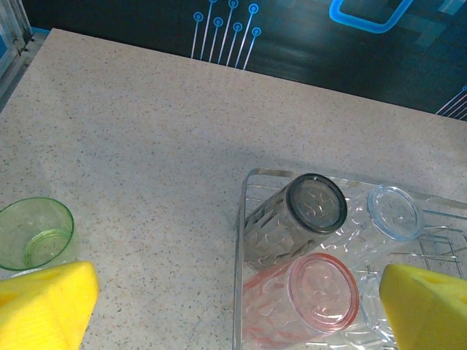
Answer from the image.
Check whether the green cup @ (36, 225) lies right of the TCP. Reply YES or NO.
NO
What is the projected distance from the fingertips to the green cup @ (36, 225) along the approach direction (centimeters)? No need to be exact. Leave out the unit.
20
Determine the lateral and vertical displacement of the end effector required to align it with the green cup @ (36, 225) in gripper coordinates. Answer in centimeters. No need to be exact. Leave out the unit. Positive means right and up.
(-24, -14)
